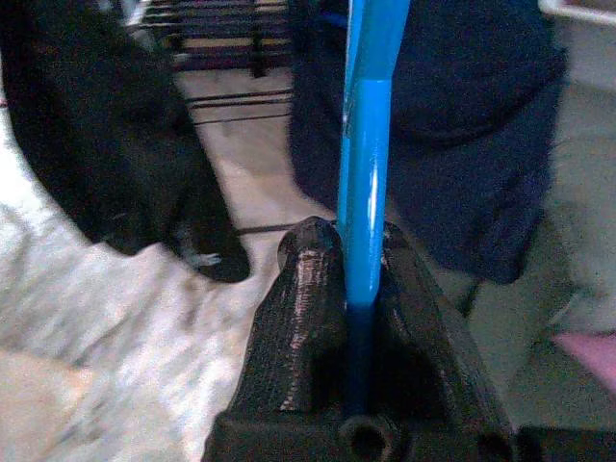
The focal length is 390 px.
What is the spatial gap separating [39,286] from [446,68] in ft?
3.40

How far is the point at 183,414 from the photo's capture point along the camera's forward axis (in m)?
0.77

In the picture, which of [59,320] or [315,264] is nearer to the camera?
[315,264]

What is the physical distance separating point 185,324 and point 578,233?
785 millimetres

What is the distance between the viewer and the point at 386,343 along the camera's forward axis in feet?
0.20

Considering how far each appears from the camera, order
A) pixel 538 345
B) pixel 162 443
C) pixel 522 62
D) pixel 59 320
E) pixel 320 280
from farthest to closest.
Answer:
pixel 59 320, pixel 162 443, pixel 538 345, pixel 522 62, pixel 320 280

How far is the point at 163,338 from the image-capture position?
2.882 feet

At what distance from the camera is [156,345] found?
86.6cm

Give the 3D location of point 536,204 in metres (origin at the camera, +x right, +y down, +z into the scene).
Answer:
(0.250, -0.024, 0.428)

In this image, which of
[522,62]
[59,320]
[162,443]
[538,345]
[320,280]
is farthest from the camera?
[59,320]

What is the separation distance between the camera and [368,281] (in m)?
0.07

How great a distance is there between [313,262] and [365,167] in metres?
0.02

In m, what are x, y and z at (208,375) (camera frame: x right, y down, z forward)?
(-0.215, 0.316, 0.822)

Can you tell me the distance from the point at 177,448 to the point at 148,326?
0.28m

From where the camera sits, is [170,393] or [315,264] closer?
[315,264]

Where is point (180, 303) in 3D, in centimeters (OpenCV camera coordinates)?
(-31.3, 18.7, 94.0)

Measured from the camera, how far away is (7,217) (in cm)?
112.8

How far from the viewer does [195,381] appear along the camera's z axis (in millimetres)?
814

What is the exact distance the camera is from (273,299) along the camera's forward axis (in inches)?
2.59

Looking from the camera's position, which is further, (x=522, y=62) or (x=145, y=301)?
(x=145, y=301)

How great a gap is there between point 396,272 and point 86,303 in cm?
104.3

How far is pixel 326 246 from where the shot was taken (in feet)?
0.24

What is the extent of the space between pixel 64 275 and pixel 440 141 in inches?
38.30
